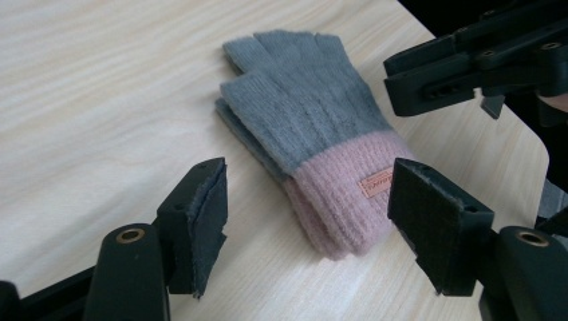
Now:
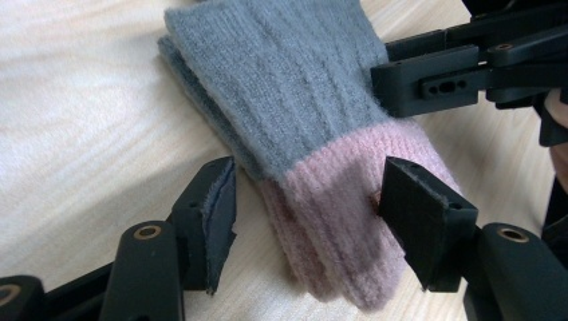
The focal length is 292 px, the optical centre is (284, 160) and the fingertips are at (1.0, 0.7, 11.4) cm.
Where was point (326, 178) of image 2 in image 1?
[322, 169]
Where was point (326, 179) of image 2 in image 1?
[321, 170]
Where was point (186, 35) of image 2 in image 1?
[233, 96]
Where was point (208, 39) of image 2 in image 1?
[245, 96]
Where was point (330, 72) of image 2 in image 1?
[323, 106]
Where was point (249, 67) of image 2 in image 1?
[270, 109]
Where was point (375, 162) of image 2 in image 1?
[362, 160]
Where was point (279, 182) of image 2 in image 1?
[293, 176]
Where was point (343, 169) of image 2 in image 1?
[335, 164]
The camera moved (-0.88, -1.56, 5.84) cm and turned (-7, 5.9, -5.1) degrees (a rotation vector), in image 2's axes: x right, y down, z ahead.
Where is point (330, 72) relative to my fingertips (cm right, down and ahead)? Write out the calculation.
Same point in image 1: (323, 106)
Lens distortion: small
Without the rotation = (323, 106) rotated by (7, -5.9, 5.1) degrees = (300, 71)
Parallax in x = 300 - 330 = -30 px
Pixels from centre = 300 - 284 = 16 px
Depth = (focal length * move right - pixels from centre * move ahead) / parallax = (292 * (-0.88) - 16 * 5.84) / (-30) = (-256.96 - 93.44) / (-30) = -350.4 / (-30) = 11.7 cm
Right of the camera = (x - centre x) * depth / focal length = (330 - 284) * 11.7 / 292 = 1.8 cm
Down from the camera = (y - centre y) * depth / focal length = (72 - 160) * 11.7 / 292 = -3.5 cm
Offset = (right, down, depth) - fingertips = (1.8, -3.5, 11.7) - (1.0, 0.7, 11.4) = (0.8, -4.2, 0.3) cm
Between the fingers? no
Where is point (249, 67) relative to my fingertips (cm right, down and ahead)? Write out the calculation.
Same point in image 1: (270, 109)
Lens distortion: small
Without the rotation = (270, 109) rotated by (7, -5.9, 5.1) degrees = (245, 68)
Parallax in x = 245 - 249 = -4 px, too small to triangulate
Depth by eye ~ 11.1 cm
Right of the camera = (x - centre x) * depth / focal length = (249 - 284) * 11.1 / 292 = -1.3 cm
Down from the camera = (y - centre y) * depth / focal length = (67 - 160) * 11.1 / 292 = -3.5 cm
Offset = (right, down, depth) - fingertips = (-1.3, -3.5, 11.1) - (1.0, 0.7, 11.4) = (-2.3, -4.2, -0.3) cm
Between the fingers? no
